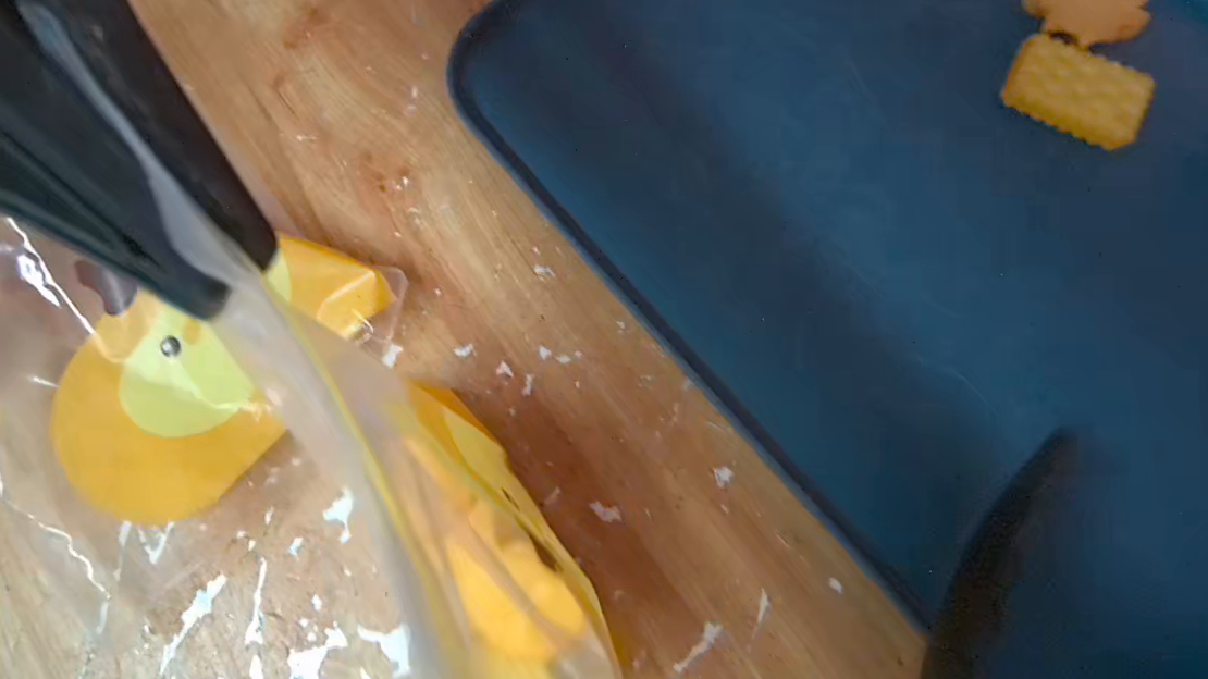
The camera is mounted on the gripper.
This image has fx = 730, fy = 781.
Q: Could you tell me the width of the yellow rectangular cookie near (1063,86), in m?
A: 0.033 meters
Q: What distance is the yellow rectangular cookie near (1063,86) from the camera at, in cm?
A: 28.8 centimeters
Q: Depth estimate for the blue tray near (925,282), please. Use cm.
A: 28.1 centimeters
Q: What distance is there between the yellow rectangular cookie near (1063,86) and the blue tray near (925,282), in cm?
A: 9.3 centimeters
